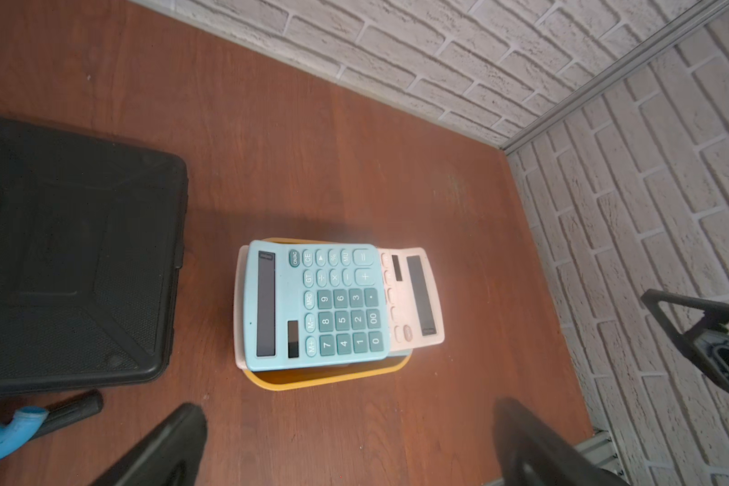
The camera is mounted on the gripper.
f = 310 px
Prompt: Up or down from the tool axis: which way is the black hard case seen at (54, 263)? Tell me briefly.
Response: It's down in the gripper's frame.

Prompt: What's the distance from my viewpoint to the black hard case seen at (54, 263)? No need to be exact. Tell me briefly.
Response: 266 mm from the camera.

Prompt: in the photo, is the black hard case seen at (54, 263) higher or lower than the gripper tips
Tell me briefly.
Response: In the photo, the black hard case seen at (54, 263) appears higher than the gripper tips.

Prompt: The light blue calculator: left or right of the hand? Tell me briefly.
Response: Should be left.

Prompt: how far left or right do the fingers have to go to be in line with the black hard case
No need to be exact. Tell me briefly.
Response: Probably 259 mm left.

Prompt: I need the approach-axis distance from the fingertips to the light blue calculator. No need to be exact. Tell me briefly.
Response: 197 mm in the pointing direction.

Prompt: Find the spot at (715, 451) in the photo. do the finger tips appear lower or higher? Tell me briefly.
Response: The finger tips are higher in the photo.

